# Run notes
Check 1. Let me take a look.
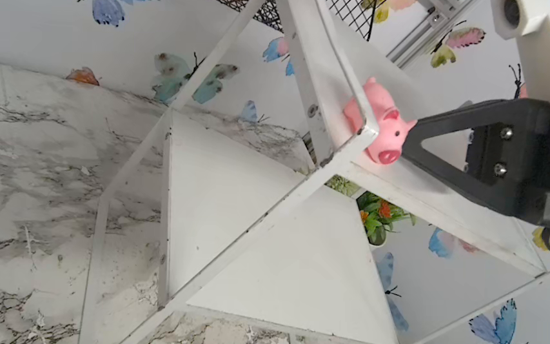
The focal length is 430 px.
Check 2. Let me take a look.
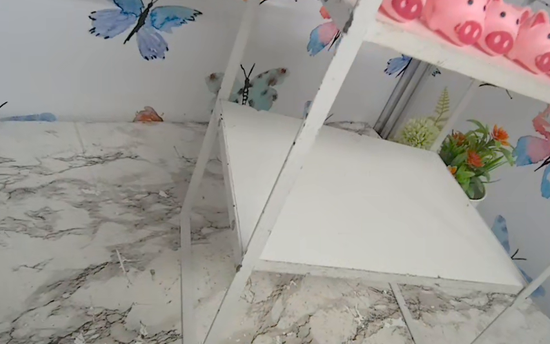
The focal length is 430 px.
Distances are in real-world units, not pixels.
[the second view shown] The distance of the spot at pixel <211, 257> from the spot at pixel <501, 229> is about 54.8cm.
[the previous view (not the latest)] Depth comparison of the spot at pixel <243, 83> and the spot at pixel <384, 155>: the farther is the spot at pixel <243, 83>.
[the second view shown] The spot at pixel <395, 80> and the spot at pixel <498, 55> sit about 64.6cm from each other.
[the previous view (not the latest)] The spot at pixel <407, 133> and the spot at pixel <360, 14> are 53.8cm apart.
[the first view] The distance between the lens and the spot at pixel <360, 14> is 72.2cm.
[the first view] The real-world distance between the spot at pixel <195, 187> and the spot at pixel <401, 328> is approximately 62.7cm.
